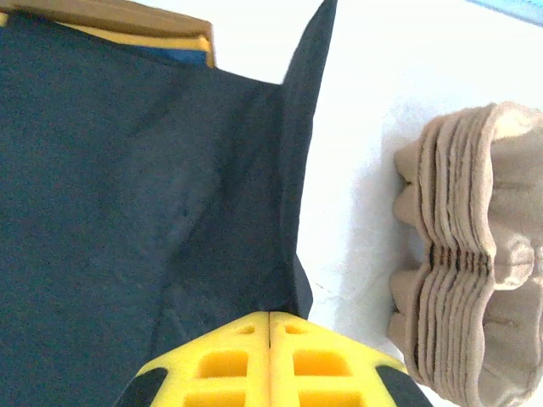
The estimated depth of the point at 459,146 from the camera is 8.4 inches.
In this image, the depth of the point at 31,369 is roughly 6.4 inches.
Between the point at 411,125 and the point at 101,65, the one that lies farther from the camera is the point at 411,125.
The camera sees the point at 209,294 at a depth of 7.2 inches.
